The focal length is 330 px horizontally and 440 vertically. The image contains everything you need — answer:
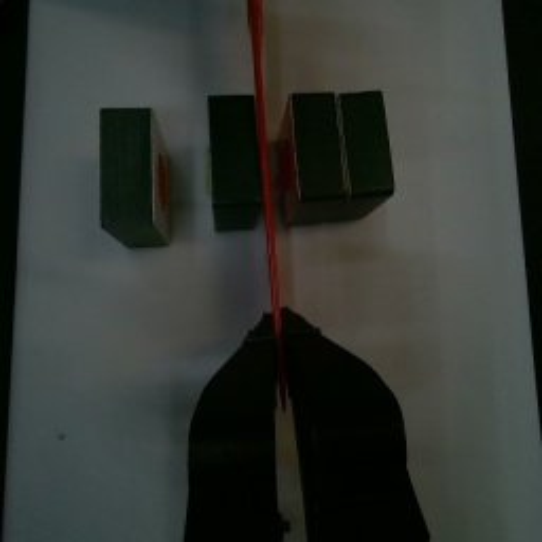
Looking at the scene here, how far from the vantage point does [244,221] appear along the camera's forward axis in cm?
13.3

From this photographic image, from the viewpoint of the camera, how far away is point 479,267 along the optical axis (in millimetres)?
159

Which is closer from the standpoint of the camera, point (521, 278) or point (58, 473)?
point (58, 473)

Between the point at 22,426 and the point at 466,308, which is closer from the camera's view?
the point at 22,426

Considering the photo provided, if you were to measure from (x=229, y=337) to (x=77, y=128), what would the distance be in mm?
96

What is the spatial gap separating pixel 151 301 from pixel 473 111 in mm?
172

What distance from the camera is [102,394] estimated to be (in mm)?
136

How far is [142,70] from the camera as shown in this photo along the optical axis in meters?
0.147

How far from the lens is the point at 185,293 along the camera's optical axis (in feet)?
0.467

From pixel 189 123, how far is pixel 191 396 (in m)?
0.091

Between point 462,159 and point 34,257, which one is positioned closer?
point 34,257

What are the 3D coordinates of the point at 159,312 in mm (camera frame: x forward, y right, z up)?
(140, -48, -11)

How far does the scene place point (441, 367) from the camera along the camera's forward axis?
0.153 m

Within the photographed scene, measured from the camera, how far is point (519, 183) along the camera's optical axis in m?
0.164

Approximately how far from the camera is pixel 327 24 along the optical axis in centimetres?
15.9

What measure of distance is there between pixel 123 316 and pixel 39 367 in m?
0.037

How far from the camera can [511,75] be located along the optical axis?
168 millimetres

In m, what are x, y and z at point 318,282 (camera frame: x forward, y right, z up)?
(0.149, 0.022, -0.002)

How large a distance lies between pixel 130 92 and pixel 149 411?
10.6cm

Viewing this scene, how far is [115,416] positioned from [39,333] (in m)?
0.041

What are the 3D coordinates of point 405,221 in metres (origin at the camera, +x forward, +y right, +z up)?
(0.156, 0.064, 0.020)
